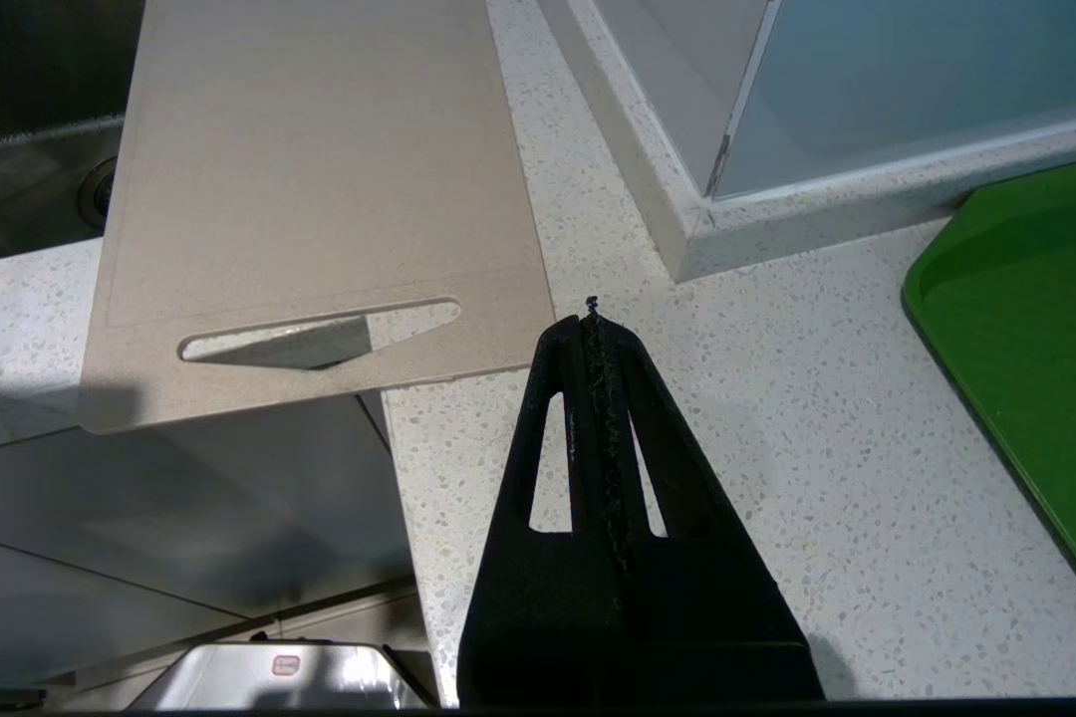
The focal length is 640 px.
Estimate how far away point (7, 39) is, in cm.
63.9
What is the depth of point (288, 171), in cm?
42.0
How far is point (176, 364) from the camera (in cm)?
35.4
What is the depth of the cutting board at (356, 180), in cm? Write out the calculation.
True span ≈ 26.7 cm
Endpoints: (108, 219), (518, 155)
Span in the image = √((518 − 108)² + (219 − 155)²) = 415 px
Depth = focal length × true span / span in the image = 640 × 26.7 / 415 = 41.2 cm
